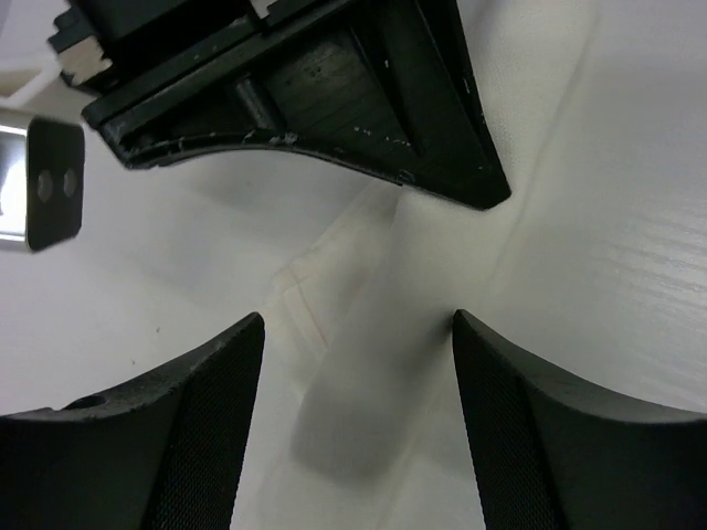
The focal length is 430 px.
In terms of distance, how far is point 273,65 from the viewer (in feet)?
0.380

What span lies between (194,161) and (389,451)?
0.198 metres

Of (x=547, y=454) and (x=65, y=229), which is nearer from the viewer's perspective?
(x=547, y=454)

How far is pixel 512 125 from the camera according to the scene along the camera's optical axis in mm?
152

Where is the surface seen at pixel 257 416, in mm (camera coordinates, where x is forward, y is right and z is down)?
(215, -51, 75)

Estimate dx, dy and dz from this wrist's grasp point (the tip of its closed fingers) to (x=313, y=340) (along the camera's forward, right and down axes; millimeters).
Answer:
(56, -20, 16)

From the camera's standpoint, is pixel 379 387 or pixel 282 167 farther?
pixel 282 167

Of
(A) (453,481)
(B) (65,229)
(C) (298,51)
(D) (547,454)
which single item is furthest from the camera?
(A) (453,481)

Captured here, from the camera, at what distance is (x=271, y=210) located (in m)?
0.228

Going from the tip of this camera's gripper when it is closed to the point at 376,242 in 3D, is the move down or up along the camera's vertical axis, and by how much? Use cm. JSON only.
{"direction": "up", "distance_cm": 3.0}

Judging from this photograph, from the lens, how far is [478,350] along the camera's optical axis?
0.385 feet

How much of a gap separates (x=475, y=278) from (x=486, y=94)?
0.216 feet

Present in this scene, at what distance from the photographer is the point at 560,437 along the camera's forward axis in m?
0.068

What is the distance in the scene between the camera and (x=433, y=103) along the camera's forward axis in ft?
0.423

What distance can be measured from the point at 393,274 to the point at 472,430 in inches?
2.40

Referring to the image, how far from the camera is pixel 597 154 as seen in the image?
0.159 m

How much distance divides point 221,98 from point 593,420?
0.361ft

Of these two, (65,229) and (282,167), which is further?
(282,167)

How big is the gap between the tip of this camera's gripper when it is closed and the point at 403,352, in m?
0.029

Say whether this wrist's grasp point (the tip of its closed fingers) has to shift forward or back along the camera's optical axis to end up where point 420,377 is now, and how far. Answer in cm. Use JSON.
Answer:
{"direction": "forward", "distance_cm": 2.0}

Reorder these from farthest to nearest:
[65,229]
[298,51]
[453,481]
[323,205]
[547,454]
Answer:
[323,205], [453,481], [65,229], [298,51], [547,454]

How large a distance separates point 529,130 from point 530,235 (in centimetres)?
3.9

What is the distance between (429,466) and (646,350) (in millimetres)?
91

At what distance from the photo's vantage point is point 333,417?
17.7cm

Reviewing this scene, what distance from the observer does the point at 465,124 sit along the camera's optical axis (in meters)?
0.133

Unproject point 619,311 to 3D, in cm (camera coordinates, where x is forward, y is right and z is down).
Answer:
(15.0, 9.1, 1.6)

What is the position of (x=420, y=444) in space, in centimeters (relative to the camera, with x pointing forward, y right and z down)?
(17.6, 2.5, 7.3)
